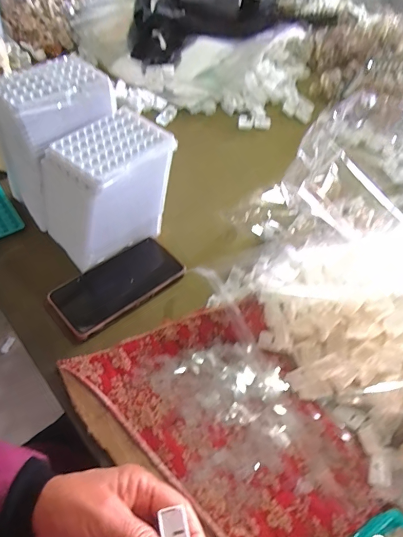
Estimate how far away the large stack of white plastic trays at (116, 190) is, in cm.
48.5
